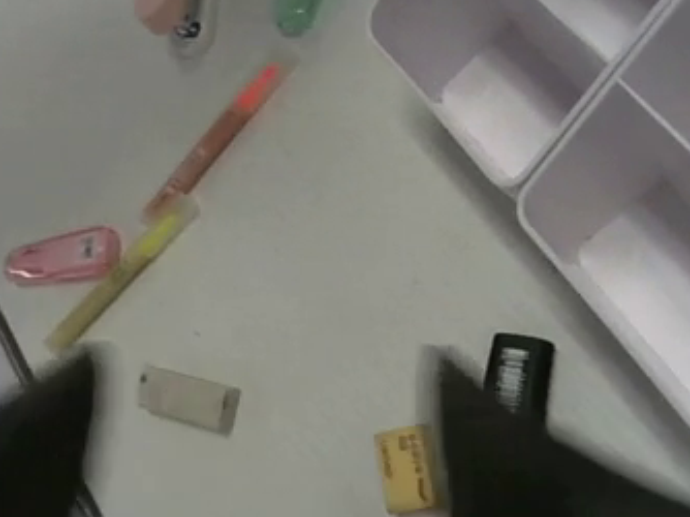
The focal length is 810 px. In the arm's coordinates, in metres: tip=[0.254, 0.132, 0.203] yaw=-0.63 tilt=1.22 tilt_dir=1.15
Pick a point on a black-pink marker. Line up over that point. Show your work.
Black-pink marker: pixel (511, 377)
Spot straight below the gripper: (534, 434)
Gap right in the image ~ -0.005 m
Gap up in the image ~ 0.021 m
Image right, in the arm's axes = (cos(yaw), sin(yaw)) = (cos(-0.63), sin(-0.63)) = (0.808, -0.589)
Image up, in the arm's axes = (-sin(yaw), cos(yaw)) = (0.589, 0.808)
Move = gap right * image right + gap up * image up = -0.005 * (0.808, -0.589) + 0.021 * (0.589, 0.808) = (0.008, 0.020) m
Goal = tip + move = (0.254, 0.132) + (0.008, 0.020) = (0.262, 0.152) m
Distance to move = sqrt(0.008**2 + 0.020**2) = 0.022 m
Already lined up (within 0.02 m)? 0.022 >= 0.02, so no
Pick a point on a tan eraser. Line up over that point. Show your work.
Tan eraser: pixel (408, 468)
Spot straight below the gripper: (534, 434)
Gap right in the image ~ -0.050 m
Gap up in the image ~ -0.013 m
Image right, in the arm's axes = (cos(yaw), sin(yaw)) = (cos(-0.63), sin(-0.63)) = (0.808, -0.589)
Image up, in the arm's axes = (-sin(yaw), cos(yaw)) = (0.589, 0.808)
Move = gap right * image right + gap up * image up = -0.050 * (0.808, -0.589) + (-0.013) * (0.589, 0.808) = (-0.048, 0.019) m
Goal = tip + move = (0.254, 0.132) + (-0.048, 0.019) = (0.206, 0.151) m
Distance to move = sqrt((-0.048)**2 + 0.019**2) = 0.052 m
Already lined up (within 0.02 m)? 0.052 >= 0.02, so no
